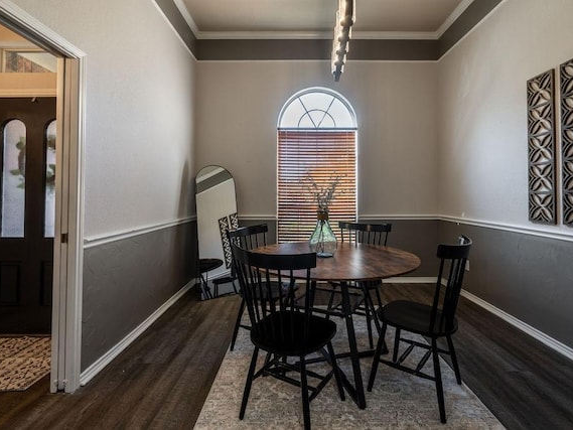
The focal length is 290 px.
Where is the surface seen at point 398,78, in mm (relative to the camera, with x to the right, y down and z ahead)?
(1524, -1860, 3913)

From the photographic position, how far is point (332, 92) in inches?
158

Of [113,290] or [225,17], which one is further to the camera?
[225,17]

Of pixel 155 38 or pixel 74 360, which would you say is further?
pixel 155 38

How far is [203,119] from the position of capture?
4.03 m

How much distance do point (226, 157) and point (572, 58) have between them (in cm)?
353

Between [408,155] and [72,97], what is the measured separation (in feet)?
11.9

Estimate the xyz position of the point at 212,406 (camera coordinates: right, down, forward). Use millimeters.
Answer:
(-414, 1087, 1688)

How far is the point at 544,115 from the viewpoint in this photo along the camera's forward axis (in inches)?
88.8

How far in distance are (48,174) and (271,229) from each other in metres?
2.39

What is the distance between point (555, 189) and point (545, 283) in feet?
2.47

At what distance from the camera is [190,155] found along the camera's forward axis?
386 centimetres

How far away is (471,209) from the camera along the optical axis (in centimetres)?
322

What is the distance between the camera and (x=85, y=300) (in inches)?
76.2

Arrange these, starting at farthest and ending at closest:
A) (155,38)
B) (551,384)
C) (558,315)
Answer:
1. (155,38)
2. (558,315)
3. (551,384)

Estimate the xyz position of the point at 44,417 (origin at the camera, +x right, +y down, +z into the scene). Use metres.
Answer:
(-1.29, 1.09, 1.64)

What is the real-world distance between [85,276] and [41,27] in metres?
1.41

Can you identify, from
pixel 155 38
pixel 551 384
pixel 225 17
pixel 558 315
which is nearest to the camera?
pixel 551 384

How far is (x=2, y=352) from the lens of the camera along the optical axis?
2.28 metres

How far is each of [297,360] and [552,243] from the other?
218cm

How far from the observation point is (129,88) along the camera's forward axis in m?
2.42

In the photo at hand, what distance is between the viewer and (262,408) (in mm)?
1663

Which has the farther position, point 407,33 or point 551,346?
point 407,33
